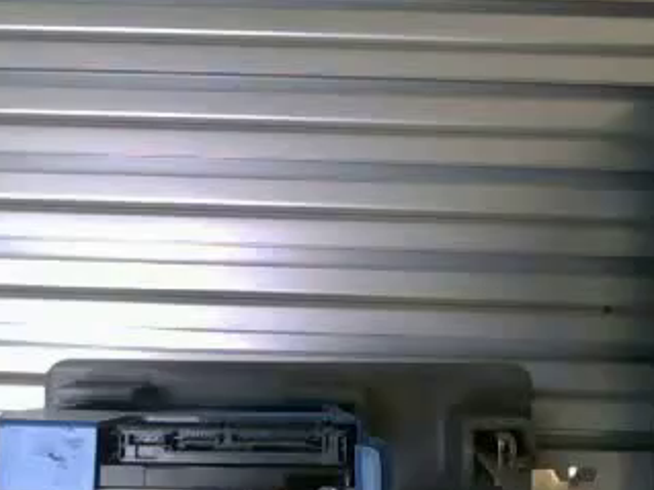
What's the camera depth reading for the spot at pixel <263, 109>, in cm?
About 38.0 centimetres from the camera.
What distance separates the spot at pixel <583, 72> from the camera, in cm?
Close to 38.9 centimetres.
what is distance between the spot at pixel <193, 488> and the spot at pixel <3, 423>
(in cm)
~5.3 centimetres
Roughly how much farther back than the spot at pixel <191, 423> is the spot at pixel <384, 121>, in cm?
I'd say 16.7 centimetres.
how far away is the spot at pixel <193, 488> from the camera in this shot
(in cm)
Looks like 20.7 centimetres.
